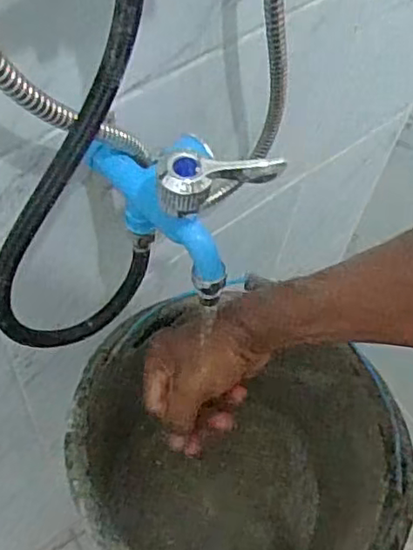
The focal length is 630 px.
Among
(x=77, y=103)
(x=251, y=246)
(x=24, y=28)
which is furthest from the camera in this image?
(x=251, y=246)

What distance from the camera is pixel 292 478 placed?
613mm

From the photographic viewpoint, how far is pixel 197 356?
47.1cm

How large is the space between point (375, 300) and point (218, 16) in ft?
0.698

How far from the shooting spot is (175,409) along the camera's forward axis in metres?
0.476

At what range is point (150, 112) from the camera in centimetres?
44.1

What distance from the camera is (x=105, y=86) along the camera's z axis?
312mm

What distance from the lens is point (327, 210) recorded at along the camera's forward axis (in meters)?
0.832

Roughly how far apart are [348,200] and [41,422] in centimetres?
46.5

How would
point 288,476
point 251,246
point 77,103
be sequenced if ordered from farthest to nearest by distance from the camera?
point 251,246, point 288,476, point 77,103

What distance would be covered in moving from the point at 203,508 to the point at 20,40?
1.442 ft

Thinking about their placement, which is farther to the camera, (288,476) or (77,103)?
(288,476)

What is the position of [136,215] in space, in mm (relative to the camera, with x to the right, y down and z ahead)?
(-46, -38, 408)

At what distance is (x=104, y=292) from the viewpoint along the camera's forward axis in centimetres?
55.7

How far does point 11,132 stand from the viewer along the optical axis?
0.371 meters

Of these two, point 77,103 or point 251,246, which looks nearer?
point 77,103

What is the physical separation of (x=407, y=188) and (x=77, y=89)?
1.781ft

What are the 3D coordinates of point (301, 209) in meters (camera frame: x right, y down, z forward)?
(0.121, -0.083, 0.817)

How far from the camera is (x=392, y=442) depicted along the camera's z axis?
1.686 feet

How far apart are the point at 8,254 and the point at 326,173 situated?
20.08 inches

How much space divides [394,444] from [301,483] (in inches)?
5.17

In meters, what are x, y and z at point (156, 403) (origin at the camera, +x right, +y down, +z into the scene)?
(-0.040, 0.102, 0.501)
